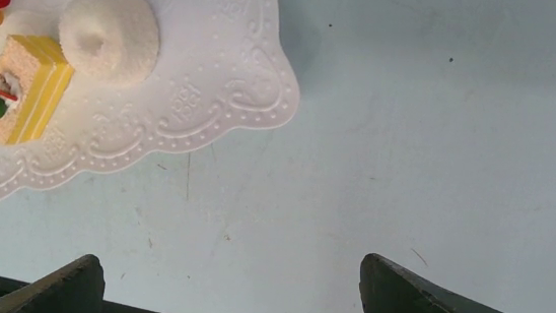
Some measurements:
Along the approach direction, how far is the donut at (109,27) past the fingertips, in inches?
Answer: 5.7 in
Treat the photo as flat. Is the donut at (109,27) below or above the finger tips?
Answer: above
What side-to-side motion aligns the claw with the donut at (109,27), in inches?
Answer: left 2.6 in
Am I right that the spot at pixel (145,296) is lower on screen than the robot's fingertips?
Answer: yes
